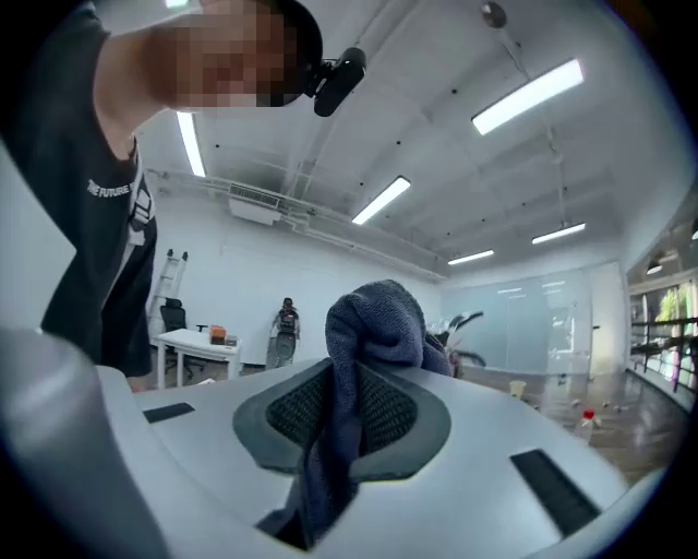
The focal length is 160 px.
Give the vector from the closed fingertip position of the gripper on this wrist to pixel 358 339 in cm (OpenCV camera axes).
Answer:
(1.4, -1.4, -0.7)

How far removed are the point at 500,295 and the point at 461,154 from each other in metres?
3.761

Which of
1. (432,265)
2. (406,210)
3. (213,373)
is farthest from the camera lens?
(432,265)

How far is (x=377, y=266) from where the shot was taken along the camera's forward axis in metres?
4.367

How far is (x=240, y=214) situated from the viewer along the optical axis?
288.4cm

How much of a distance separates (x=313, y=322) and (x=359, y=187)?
9.809 feet

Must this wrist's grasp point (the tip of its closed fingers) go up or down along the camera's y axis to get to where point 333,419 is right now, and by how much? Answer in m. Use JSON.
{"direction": "down", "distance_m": 0.045}

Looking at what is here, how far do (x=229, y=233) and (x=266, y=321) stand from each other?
6.514 ft

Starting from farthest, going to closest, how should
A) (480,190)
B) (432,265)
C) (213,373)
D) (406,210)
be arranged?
(432,265)
(406,210)
(480,190)
(213,373)

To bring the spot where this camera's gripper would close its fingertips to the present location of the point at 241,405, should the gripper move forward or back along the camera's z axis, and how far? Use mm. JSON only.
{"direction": "back", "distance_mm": 58}

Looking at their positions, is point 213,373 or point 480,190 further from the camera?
point 480,190

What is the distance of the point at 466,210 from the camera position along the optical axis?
324.6 centimetres

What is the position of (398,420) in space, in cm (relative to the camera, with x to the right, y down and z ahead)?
(2.5, 7.0, 6.3)

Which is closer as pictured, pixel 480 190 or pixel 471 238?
pixel 480 190

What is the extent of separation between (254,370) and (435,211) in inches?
201.73

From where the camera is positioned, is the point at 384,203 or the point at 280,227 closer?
the point at 384,203

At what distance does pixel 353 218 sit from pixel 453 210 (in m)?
2.510

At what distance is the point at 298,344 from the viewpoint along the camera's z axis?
3.232 metres

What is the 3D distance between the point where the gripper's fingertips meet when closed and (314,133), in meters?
2.740

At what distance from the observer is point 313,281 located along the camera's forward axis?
3578 mm

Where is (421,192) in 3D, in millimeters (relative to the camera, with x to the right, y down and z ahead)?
(1556, -1747, 3053)

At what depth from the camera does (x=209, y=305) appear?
2.617 metres

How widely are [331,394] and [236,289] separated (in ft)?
11.597

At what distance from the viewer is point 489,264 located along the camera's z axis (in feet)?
13.207

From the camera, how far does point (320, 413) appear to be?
0.087 meters

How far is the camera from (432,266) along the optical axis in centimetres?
486.8

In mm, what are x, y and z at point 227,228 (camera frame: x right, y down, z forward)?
(-2494, -996, 2933)
